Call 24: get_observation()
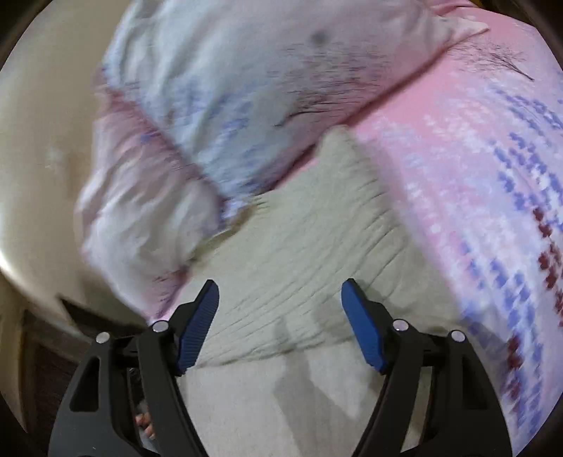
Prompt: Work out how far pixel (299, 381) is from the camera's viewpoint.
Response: Pixel (299, 381) sits about 0.126m away.

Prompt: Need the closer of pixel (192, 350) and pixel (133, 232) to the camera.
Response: Pixel (192, 350) is closer to the camera.

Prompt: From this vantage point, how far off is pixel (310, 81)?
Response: That's 0.176m.

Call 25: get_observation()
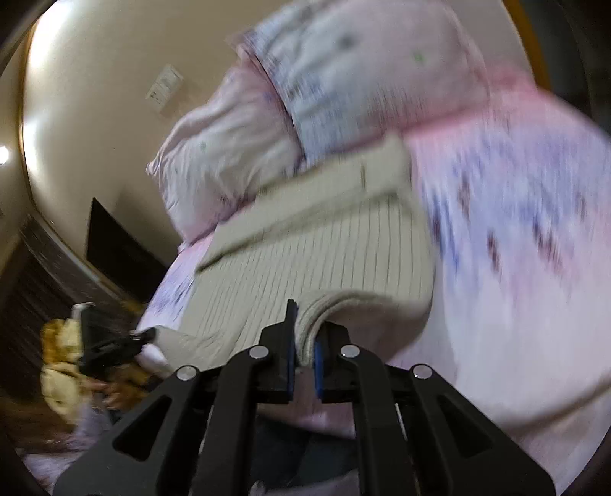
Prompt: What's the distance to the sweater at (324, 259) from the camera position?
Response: That's 0.285m.

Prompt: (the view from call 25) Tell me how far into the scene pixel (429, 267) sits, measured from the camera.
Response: Somewhere near 0.192m.

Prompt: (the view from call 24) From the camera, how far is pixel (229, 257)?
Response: 0.286m from the camera.

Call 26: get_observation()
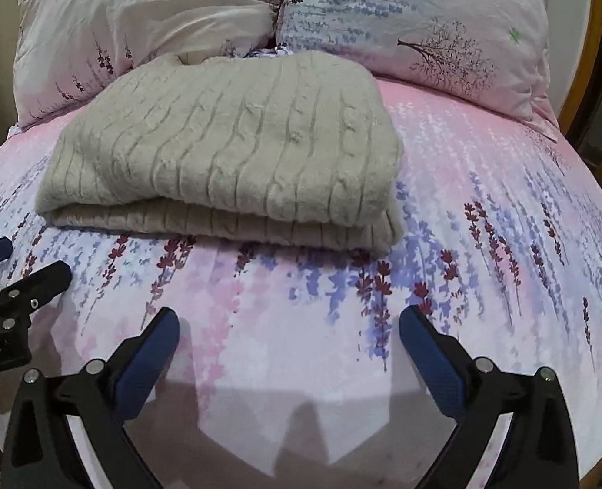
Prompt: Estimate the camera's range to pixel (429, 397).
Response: Pixel (429, 397) sits about 0.096m away.

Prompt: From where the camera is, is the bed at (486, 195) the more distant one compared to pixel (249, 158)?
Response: yes

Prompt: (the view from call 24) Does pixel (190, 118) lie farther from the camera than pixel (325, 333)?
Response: yes

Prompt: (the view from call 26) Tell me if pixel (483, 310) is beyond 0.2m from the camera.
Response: no

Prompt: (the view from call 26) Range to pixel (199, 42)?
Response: About 0.245m from the camera.

